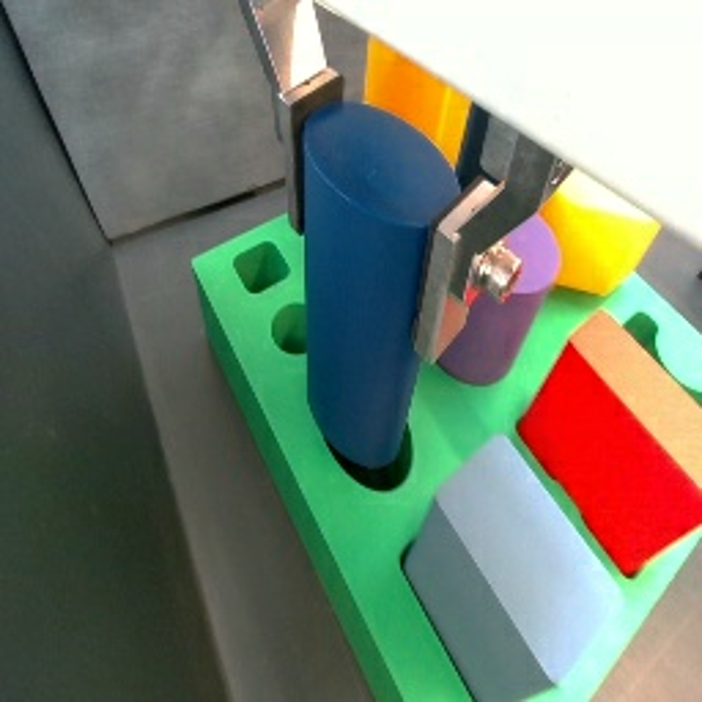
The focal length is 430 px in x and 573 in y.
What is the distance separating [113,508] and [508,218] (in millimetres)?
167

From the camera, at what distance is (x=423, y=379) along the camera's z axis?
21.7 cm

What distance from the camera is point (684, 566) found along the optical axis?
0.755 feet

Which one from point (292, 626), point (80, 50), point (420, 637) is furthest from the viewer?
point (80, 50)

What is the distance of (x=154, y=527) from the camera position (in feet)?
0.650

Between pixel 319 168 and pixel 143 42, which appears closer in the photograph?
pixel 319 168

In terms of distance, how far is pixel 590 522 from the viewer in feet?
0.604

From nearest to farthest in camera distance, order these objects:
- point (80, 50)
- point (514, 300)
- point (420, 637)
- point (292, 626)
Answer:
point (420, 637) → point (514, 300) → point (292, 626) → point (80, 50)

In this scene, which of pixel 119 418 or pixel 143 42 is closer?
pixel 119 418

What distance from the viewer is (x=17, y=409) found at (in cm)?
14.4

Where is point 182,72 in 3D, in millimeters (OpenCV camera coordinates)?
(-120, -158, 319)

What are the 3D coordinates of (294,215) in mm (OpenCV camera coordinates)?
(-18, -39, 161)

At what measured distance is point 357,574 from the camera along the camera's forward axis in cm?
16.9

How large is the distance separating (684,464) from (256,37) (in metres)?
0.176

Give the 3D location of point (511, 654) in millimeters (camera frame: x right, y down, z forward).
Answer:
(49, 65, 123)

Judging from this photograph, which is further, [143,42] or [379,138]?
[143,42]

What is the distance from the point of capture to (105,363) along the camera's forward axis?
8.83 inches

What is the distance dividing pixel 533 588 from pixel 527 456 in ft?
0.282

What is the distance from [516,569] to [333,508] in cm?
7.9

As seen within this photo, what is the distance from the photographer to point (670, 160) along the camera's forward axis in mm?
58

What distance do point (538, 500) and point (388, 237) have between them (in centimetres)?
7.8

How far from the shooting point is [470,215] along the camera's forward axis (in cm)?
11.0

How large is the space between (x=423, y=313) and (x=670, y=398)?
0.101 m
